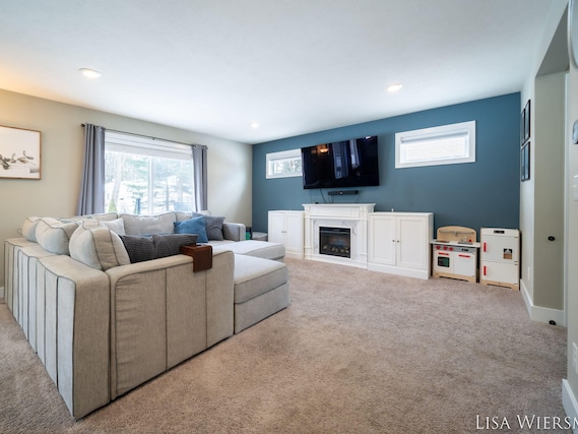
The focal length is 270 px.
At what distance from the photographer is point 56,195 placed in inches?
137

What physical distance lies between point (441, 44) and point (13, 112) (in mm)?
4760

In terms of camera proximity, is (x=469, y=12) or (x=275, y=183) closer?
(x=469, y=12)

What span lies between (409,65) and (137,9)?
250 centimetres

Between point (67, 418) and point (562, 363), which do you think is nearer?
point (67, 418)

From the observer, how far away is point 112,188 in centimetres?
409

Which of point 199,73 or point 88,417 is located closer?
point 88,417

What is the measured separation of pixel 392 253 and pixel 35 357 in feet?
13.6

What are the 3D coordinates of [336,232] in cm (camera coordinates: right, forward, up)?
(85, 489, -27)

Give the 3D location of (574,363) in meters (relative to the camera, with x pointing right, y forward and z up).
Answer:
(1.38, 1.37, -0.71)

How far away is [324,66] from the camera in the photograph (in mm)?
2793

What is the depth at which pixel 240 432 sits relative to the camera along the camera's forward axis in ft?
4.12

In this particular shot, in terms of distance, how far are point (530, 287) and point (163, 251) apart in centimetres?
337

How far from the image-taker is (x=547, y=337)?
7.32 feet

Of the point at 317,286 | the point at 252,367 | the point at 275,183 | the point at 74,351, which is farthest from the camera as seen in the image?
the point at 275,183

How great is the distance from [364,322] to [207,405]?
5.00ft

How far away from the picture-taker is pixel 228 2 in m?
1.86

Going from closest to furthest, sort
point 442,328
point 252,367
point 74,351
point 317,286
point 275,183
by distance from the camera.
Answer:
point 74,351 < point 252,367 < point 442,328 < point 317,286 < point 275,183

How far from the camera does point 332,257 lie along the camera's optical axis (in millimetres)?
4908

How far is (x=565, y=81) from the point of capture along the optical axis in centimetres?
239

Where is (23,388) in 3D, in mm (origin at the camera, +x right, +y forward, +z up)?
(-1560, 1512, -1009)

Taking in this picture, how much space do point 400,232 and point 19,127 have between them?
5.26 meters

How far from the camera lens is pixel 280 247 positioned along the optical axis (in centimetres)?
417
